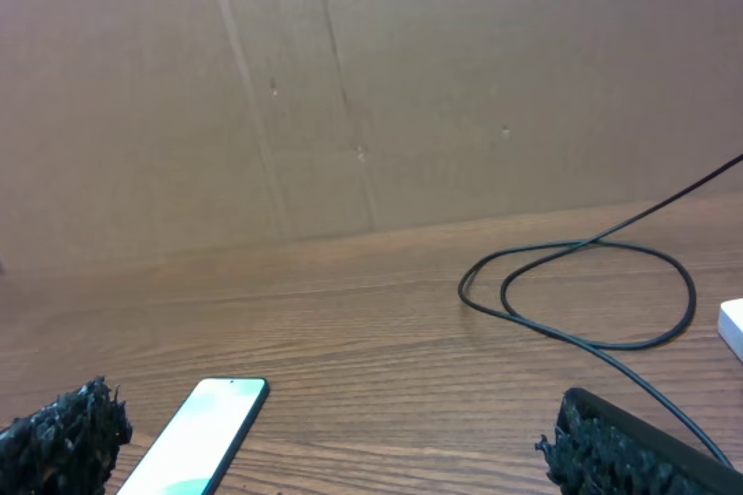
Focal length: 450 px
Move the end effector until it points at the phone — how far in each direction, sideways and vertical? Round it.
Needs 12 cm left and 22 cm down to point at the phone.

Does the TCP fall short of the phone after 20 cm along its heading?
No.

